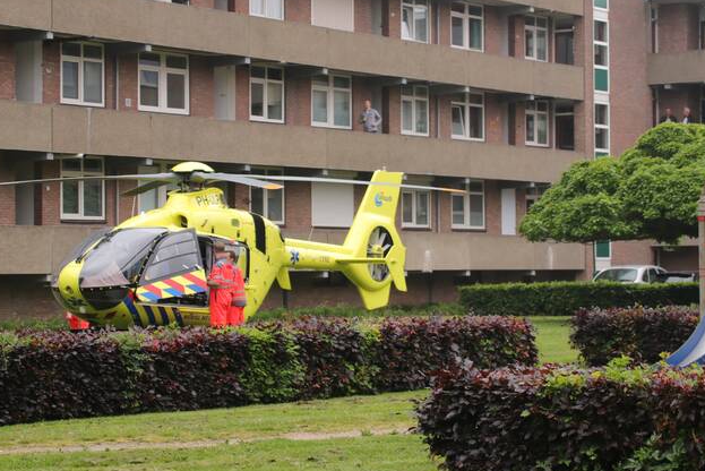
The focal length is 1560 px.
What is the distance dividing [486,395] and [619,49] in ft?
155

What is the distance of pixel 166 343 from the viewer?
828 inches

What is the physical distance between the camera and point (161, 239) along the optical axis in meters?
25.4

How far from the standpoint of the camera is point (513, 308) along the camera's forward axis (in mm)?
45404

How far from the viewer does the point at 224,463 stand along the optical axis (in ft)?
49.7

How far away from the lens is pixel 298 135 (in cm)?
4557

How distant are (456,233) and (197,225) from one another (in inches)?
1009

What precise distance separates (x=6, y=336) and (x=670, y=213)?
2787cm

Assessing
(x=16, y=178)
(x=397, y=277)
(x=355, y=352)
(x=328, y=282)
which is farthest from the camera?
(x=328, y=282)

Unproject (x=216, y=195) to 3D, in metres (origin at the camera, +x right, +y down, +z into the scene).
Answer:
(-2.41, -0.71, 27.66)

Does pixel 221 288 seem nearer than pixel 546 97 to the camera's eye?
Yes

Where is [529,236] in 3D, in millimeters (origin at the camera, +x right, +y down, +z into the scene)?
(5406, 17, 47662)

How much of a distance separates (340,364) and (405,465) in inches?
323

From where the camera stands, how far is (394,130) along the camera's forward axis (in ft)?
164

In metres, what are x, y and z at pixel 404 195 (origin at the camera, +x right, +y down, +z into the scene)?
(1.70, -1.31, 50.75)

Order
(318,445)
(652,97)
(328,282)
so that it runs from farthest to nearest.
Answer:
1. (652,97)
2. (328,282)
3. (318,445)

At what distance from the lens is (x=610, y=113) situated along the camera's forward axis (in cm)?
5845

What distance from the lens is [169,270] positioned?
82.6 ft

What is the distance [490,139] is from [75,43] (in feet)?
58.9

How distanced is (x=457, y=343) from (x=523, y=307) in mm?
21009

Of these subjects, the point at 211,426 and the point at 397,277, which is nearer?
the point at 211,426

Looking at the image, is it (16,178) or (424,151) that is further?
(424,151)

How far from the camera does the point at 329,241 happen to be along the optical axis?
154ft
